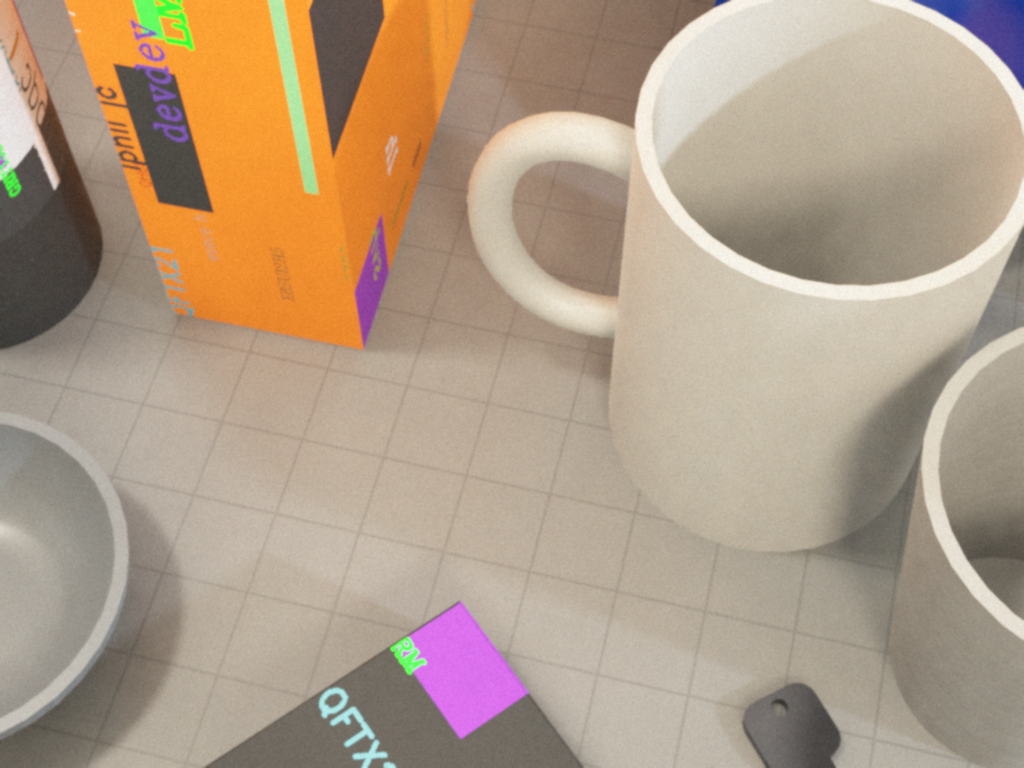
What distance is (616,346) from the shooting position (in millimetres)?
363

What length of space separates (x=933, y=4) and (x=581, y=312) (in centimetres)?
15.4

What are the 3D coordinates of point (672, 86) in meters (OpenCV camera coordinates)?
(0.032, -0.060, 0.318)

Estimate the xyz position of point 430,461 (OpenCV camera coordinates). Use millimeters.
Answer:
(-20, 19, 387)

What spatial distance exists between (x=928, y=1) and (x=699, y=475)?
0.175m

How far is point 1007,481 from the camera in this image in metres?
0.344

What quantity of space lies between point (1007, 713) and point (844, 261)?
126mm

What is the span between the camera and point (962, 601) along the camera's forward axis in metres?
0.283

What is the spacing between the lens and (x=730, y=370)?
312mm

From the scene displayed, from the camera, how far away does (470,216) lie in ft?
1.157

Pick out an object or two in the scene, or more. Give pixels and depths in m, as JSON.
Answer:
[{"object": "mug", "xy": [799, 192], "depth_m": 0.374}]

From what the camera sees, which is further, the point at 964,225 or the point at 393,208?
the point at 393,208

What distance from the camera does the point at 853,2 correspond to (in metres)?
0.319

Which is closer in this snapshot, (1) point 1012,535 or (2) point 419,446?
(1) point 1012,535

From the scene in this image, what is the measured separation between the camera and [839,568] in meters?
0.372

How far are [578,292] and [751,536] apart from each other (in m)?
0.071

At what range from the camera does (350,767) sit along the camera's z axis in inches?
12.62

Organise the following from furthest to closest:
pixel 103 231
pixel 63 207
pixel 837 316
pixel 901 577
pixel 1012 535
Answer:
pixel 103 231
pixel 63 207
pixel 1012 535
pixel 901 577
pixel 837 316
